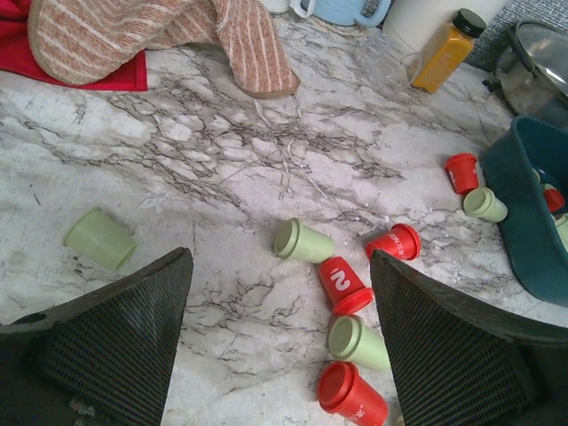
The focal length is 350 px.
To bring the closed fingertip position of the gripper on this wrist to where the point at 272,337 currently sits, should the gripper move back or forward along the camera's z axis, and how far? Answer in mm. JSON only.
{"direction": "forward", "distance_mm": 109}

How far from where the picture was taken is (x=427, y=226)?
14.75 inches

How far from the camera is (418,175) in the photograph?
1.358 ft

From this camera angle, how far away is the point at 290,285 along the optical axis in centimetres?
28.5

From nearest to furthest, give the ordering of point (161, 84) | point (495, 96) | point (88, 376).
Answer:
point (88, 376)
point (161, 84)
point (495, 96)

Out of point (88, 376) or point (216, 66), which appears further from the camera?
point (216, 66)

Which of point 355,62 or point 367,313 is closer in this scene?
point 367,313

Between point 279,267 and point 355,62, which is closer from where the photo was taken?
point 279,267

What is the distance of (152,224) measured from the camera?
27.0 centimetres

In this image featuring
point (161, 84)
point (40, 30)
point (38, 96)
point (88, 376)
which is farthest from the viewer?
point (161, 84)

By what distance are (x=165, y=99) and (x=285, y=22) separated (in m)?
0.242

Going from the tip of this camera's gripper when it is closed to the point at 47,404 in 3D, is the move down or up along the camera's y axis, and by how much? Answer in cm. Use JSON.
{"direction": "down", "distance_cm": 1.7}

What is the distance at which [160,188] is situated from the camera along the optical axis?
28.9 centimetres

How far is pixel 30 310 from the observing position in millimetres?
216

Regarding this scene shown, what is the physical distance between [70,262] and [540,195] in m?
0.450

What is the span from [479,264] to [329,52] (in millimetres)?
334

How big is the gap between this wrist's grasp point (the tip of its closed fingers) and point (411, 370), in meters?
0.071

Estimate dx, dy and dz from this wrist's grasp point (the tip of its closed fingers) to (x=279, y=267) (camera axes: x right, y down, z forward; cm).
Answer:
(0.2, 2.6, 14.0)

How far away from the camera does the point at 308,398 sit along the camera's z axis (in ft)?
0.807

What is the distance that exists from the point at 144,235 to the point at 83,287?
5.4 cm

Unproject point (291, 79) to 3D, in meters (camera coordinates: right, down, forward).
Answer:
(0.009, -0.147, 0.377)

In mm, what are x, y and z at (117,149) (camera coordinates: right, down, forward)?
(-141, -55, 293)

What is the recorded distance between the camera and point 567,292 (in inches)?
13.89

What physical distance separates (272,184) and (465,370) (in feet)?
0.886

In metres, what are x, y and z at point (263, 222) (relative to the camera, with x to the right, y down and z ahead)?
(-0.018, 0.007, 0.307)

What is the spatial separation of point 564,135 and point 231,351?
20.14 inches

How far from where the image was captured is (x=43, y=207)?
0.249m
